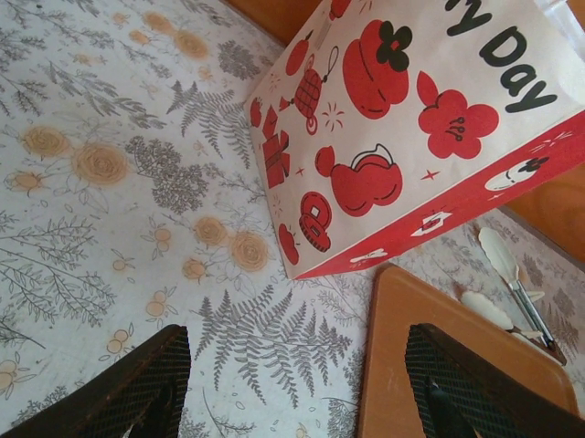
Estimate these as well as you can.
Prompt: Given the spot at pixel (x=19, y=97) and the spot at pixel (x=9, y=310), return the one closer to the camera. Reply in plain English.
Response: Depth-wise, of the spot at pixel (x=19, y=97) and the spot at pixel (x=9, y=310), the nearer is the spot at pixel (x=9, y=310).

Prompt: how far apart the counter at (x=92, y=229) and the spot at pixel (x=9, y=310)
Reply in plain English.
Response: The vector from the counter at (x=92, y=229) to the spot at pixel (x=9, y=310) has a length of 2.9 in.

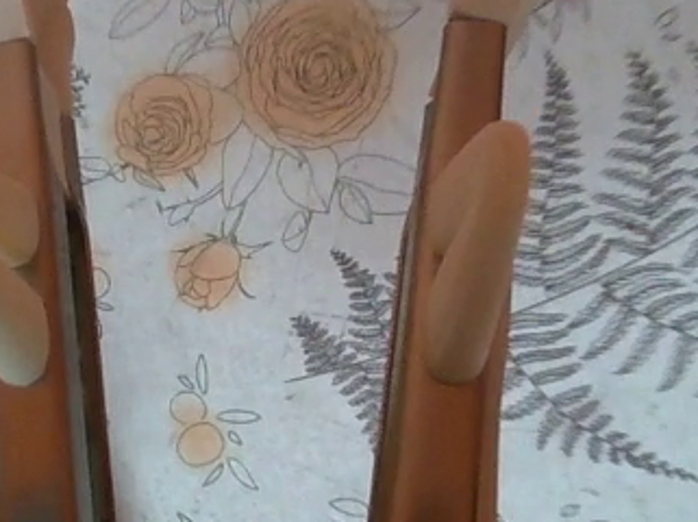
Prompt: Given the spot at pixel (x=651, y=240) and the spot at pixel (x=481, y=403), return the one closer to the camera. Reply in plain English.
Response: Depth-wise, of the spot at pixel (x=651, y=240) and the spot at pixel (x=481, y=403), the nearer is the spot at pixel (x=481, y=403).

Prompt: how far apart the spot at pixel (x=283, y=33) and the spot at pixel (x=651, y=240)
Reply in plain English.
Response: The vector from the spot at pixel (x=283, y=33) to the spot at pixel (x=651, y=240) has a length of 3.9 in.

